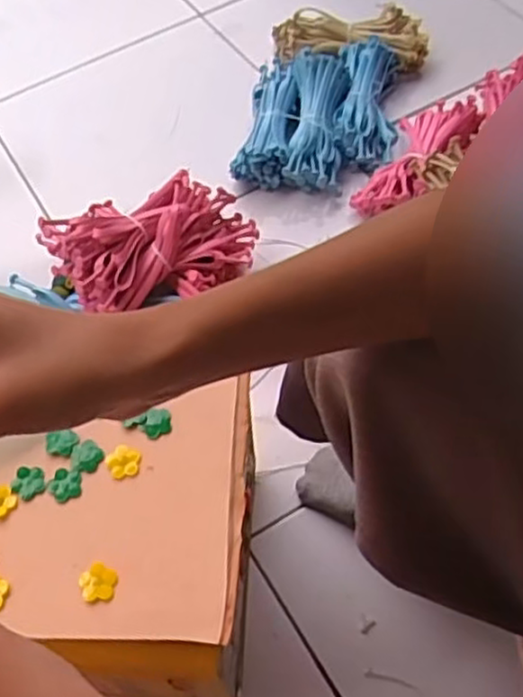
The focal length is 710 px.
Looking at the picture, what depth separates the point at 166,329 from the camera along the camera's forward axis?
0.857ft

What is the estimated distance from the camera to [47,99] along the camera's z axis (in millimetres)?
1029

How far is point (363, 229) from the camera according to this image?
317mm

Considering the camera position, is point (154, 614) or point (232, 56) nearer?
point (154, 614)

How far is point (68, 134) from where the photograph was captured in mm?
1062

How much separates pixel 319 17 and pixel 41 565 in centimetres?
85.7

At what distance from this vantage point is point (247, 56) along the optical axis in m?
1.10

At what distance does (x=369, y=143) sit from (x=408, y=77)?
0.546 feet

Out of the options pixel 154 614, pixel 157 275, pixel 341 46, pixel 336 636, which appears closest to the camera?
pixel 154 614

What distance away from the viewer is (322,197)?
36.60 inches

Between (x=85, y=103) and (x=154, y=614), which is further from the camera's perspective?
(x=85, y=103)

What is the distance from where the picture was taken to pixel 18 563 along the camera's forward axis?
453 millimetres

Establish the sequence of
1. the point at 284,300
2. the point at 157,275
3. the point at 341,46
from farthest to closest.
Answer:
the point at 341,46, the point at 157,275, the point at 284,300

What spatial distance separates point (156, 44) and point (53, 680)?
1015 mm

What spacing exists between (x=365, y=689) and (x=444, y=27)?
113.4 centimetres

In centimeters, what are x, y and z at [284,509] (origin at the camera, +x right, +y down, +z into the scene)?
(2.3, 16.1, 72.0)

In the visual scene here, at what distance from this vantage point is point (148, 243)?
2.668 feet

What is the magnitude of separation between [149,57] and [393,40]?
1.160 ft

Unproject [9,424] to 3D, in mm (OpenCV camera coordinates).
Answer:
(-88, 27, 243)

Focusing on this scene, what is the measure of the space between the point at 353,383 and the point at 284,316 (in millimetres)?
88

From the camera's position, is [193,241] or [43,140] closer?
[193,241]

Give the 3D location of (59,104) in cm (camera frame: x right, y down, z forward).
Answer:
(-30.1, -36.5, 103.7)

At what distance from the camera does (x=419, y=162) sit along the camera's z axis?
2.877 feet
